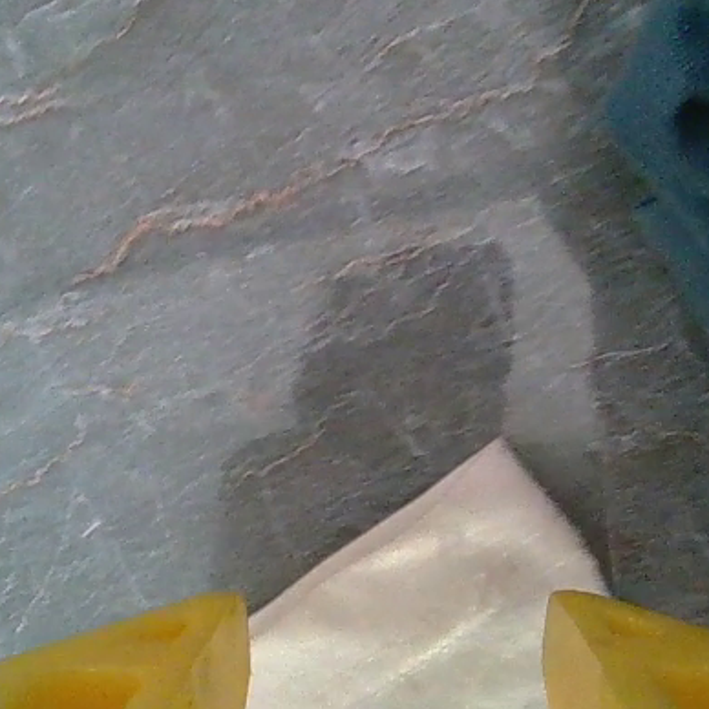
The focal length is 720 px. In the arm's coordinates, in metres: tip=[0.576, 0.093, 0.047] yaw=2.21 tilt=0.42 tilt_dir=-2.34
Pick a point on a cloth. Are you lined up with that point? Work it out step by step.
Cloth: at (399, 682)
Where the gripper would land: (405, 567)
Offset right in the picture ≈ -0.001 m
Offset up in the picture ≈ -0.019 m
Picture right, in the arm's axes = (cos(yaw), sin(yaw)) = (cos(2.21), sin(2.21)) = (-0.597, 0.803)
Picture up, in the arm's axes = (-sin(yaw), cos(yaw)) = (-0.803, -0.597)
Move = offset right * picture right + offset up * picture up = -0.001 * (-0.597, 0.803) + (-0.019) * (-0.803, -0.597) = (0.016, 0.011) m
Target = tip + move = (0.576, 0.093) + (0.016, 0.011) = (0.592, 0.104) m
Length of the move = sqrt(0.016^2 + 0.011^2) = 0.019 m
Lined up (within 0.02 m)? 0.019 < 0.02, so yes
